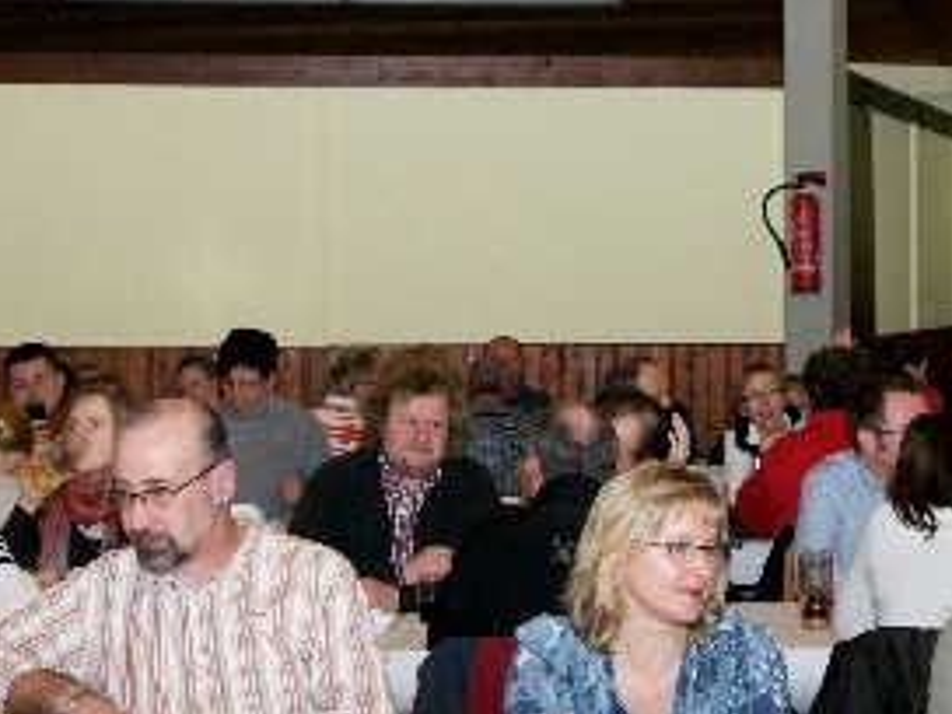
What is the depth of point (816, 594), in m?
4.297
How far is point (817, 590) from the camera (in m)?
4.297
